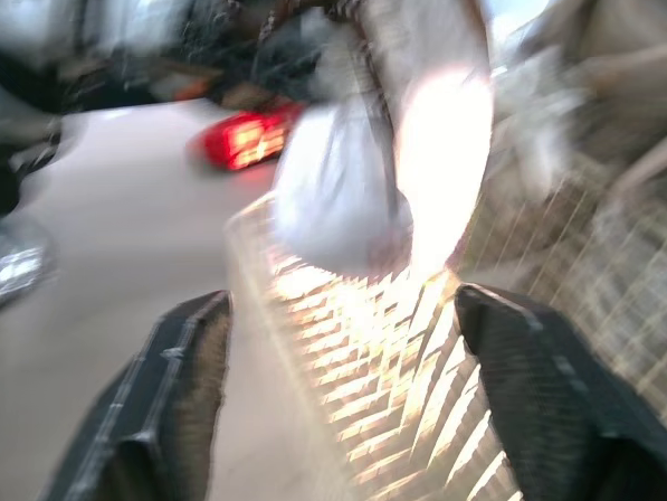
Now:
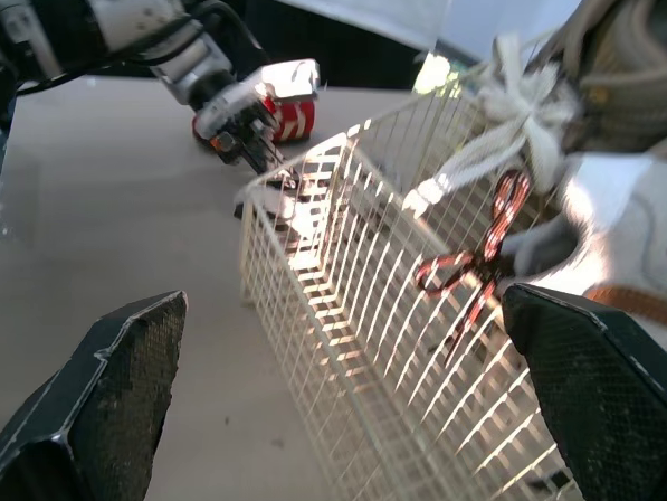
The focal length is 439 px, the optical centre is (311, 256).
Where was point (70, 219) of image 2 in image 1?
[87, 264]
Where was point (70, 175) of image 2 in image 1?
[86, 217]
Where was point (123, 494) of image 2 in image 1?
on the gripper
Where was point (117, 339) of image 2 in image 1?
on the gripper
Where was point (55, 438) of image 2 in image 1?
on the gripper
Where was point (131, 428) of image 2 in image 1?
on the gripper
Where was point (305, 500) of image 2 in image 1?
out of view
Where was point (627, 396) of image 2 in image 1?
on the gripper
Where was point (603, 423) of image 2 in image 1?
on the gripper
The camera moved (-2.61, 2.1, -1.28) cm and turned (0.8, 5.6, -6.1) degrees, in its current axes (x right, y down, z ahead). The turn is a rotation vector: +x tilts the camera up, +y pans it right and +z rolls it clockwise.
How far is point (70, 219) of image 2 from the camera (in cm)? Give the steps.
Match in image 1: (87, 264)
Lens distortion: small
Without the rotation = (87, 264) rotated by (-0.8, -5.6, 6.1) degrees = (30, 243)
Shift in x = 30 - 70 = -40 px
Pixels from centre = 30 - 311 = -281 px
Depth = (focal length * move right - pixels from centre * move ahead) / shift = (439 * (-2.61) - (-281) * (-1.28)) / (-40) = (-1145.79 - 359.68) / (-40) = -1505.47 / (-40) = 37.6 cm
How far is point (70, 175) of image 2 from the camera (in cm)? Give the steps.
Match in image 1: (86, 217)
Lens distortion: small
Without the rotation = (86, 217) rotated by (-0.8, -5.6, 6.1) degrees = (35, 194)
Shift in x = 35 - 70 = -35 px
Pixels from centre = 35 - 311 = -276 px
Depth = (focal length * move right - pixels from centre * move ahead) / shift = (439 * (-2.61) - (-276) * (-1.28)) / (-35) = (-1145.79 - 353.28) / (-35) = -1499.07 / (-35) = 42.8 cm
